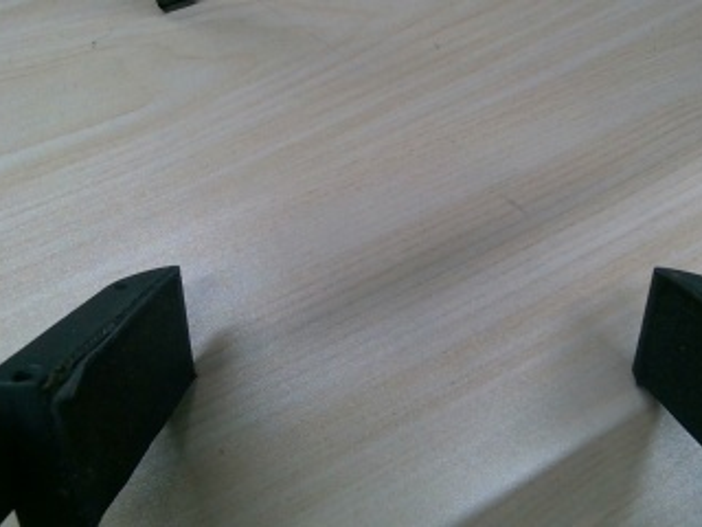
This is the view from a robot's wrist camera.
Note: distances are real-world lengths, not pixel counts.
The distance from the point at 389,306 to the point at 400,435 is 0.027 m.
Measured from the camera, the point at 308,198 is 0.118 m away.
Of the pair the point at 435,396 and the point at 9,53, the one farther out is the point at 9,53.
